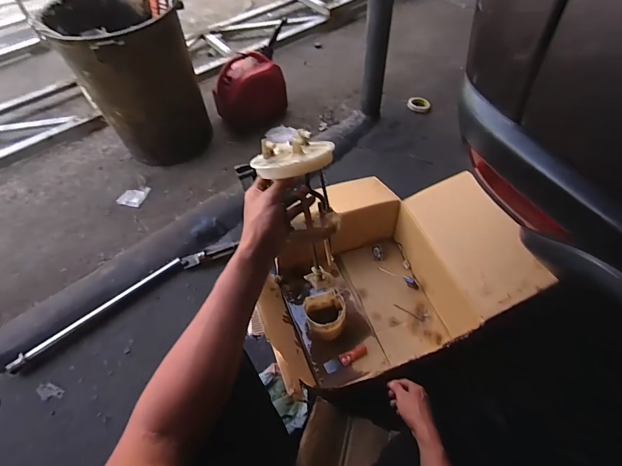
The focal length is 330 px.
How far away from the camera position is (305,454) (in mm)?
742

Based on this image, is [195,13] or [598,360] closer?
[598,360]

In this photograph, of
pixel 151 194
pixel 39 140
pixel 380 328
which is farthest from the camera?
pixel 39 140

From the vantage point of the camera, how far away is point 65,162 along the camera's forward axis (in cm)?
149.2

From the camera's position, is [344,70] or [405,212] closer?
[405,212]

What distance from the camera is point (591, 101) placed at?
1.379 ft

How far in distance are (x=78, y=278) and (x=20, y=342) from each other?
239 millimetres

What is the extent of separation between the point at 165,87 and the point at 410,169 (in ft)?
3.341

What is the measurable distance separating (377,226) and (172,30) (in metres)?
0.969

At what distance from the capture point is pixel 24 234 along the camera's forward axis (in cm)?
124.8

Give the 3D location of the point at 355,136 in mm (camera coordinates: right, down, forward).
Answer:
(195, -428, 1474)

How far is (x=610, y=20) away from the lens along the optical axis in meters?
0.417

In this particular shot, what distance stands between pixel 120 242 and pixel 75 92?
112.7cm

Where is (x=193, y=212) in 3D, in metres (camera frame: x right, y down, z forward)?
(-0.445, -0.076, 1.262)

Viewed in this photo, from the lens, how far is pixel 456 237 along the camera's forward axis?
95.0cm

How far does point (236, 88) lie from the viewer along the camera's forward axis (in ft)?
4.767

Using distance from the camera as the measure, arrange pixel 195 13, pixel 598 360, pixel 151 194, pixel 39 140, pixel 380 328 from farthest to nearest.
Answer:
pixel 195 13, pixel 39 140, pixel 151 194, pixel 380 328, pixel 598 360

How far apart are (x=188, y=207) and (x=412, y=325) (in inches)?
36.63

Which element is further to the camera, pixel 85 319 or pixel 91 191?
pixel 91 191

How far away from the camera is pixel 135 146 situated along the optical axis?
1338 mm

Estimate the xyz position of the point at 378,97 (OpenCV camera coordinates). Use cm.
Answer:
(29.2, -58.2, 143.4)

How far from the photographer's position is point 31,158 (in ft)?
4.944

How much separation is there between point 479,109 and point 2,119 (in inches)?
86.89
